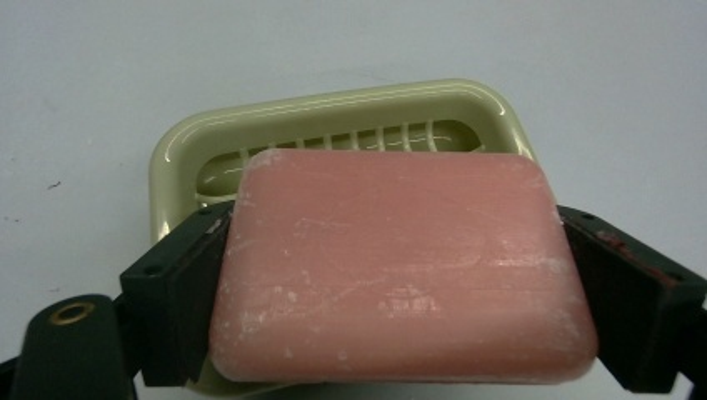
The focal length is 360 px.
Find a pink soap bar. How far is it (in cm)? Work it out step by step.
Location: (401, 279)
Opposite edges: (224, 265), (574, 267)
Size in the image = √((574 − 224)² + (267 − 265)²) = 350 px
True size ≈ 7.1 cm
Distance = focal length × true size ÷ size in the image = 360 × 7.1 ÷ 350 = 7.3 cm
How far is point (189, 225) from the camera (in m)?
0.080
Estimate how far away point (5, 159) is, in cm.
13.6
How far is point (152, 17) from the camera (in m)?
0.169
